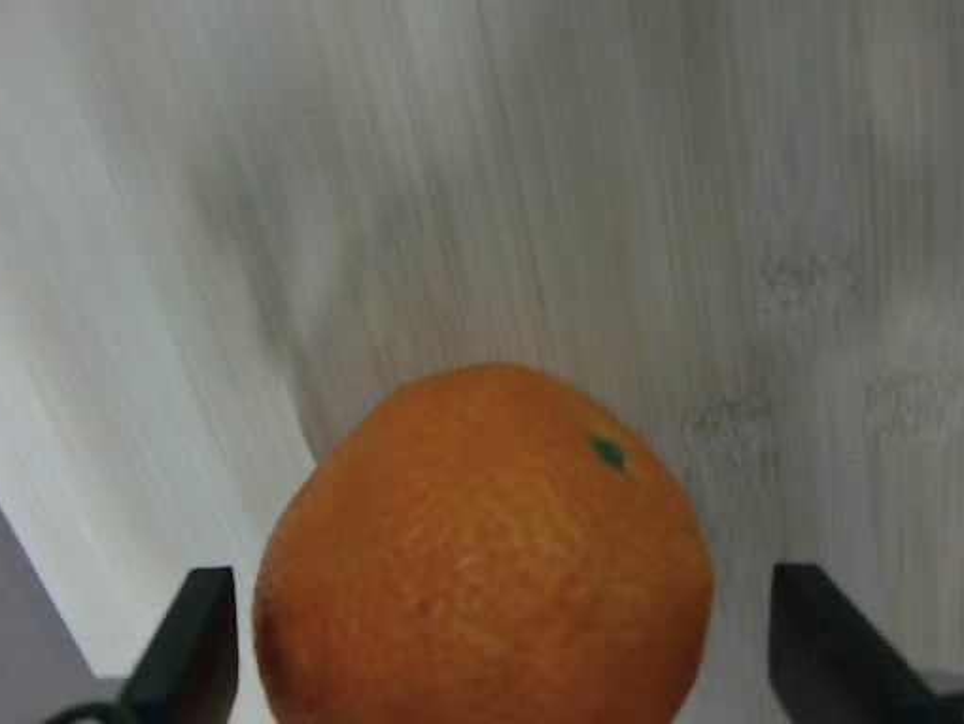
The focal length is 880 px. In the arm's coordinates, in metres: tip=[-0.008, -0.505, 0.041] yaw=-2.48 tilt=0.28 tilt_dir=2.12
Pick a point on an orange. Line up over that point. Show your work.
Orange: pixel (492, 558)
Spot straight below the gripper: (491, 494)
Error right in the picture: about -0.002 m
Error up in the picture: about 0.032 m, after correcting for the viewing angle (in raw pixels, the point is below the landing spot)
Picture right, in the arm's axes = (cos(yaw), sin(yaw)) = (cos(-2.48), sin(-2.48)) = (-0.789, -0.614)
Picture up, in the arm's axes = (-sin(yaw), cos(yaw)) = (0.614, -0.789)
Move = error right * picture right + error up * picture up = -0.002 * (-0.789, -0.614) + 0.032 * (0.614, -0.789) = (0.021, -0.024) m
Goal = tip + move = (-0.008, -0.505) + (0.021, -0.024) = (0.013, -0.529) m
Length of the move = sqrt(0.021^2 + (-0.024)^2) = 0.032 m
Lined up before the move (within 0.02 m)? 0.032 >= 0.02, so no
